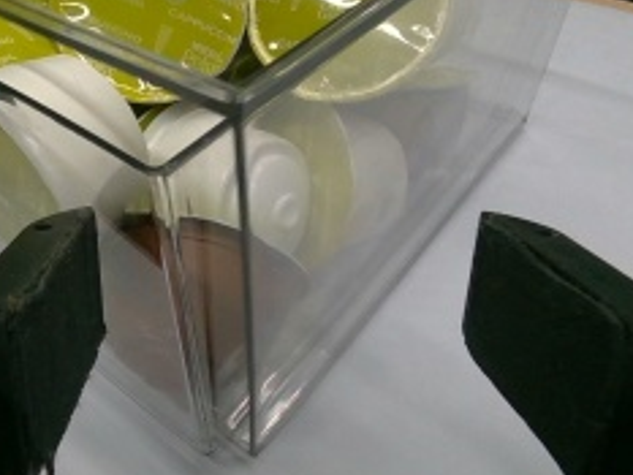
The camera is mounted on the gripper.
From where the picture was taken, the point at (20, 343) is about 2.4 inches away.
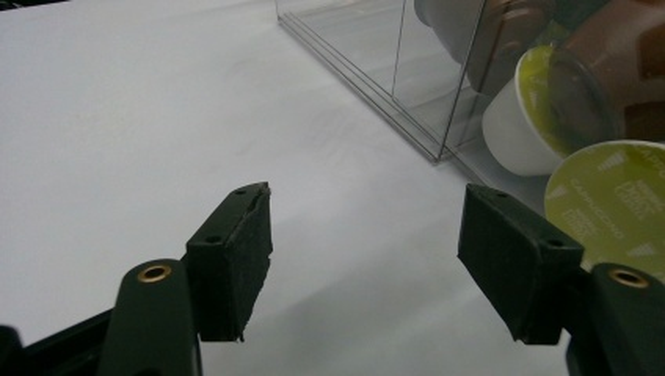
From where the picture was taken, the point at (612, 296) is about 2.5 inches away.
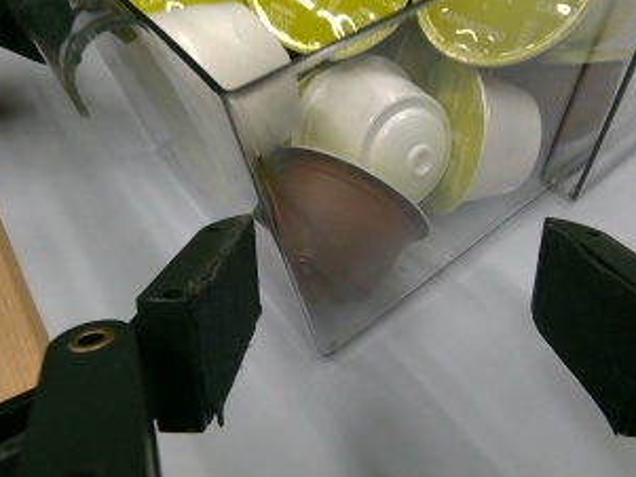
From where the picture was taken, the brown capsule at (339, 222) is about 4.7 inches away.
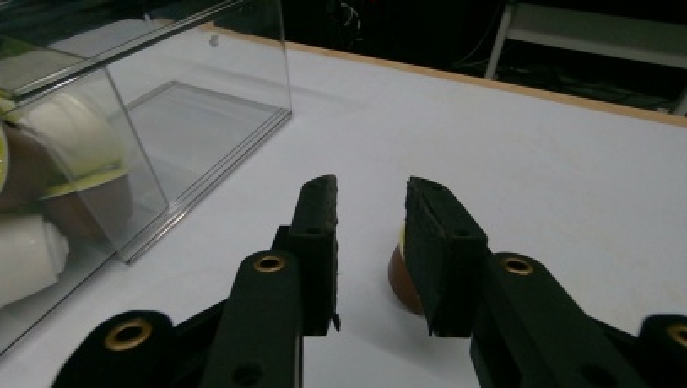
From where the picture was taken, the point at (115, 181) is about 7.5 inches away.
